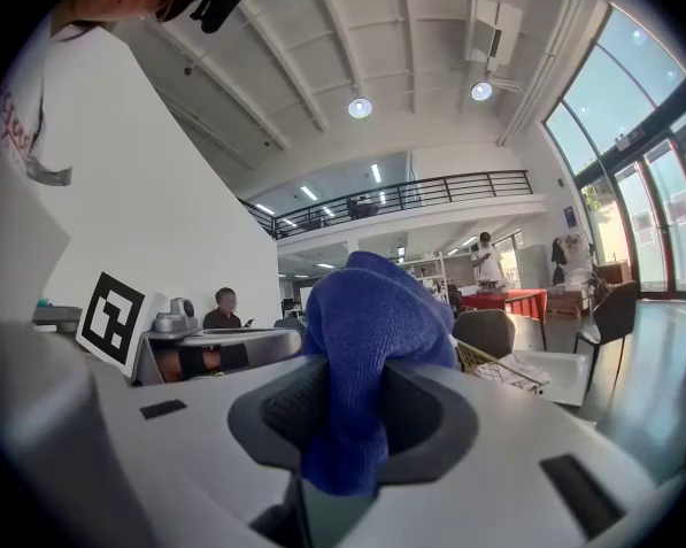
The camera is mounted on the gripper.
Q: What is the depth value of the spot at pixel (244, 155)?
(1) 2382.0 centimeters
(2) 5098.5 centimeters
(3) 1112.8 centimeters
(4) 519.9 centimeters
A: 4
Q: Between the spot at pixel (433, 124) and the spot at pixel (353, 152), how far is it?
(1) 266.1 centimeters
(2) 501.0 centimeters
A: 1
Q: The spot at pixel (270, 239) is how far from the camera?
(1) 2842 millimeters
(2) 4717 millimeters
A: 1
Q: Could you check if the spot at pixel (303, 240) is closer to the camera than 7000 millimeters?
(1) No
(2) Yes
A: 2
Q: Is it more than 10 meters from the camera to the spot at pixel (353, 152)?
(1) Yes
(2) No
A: 2
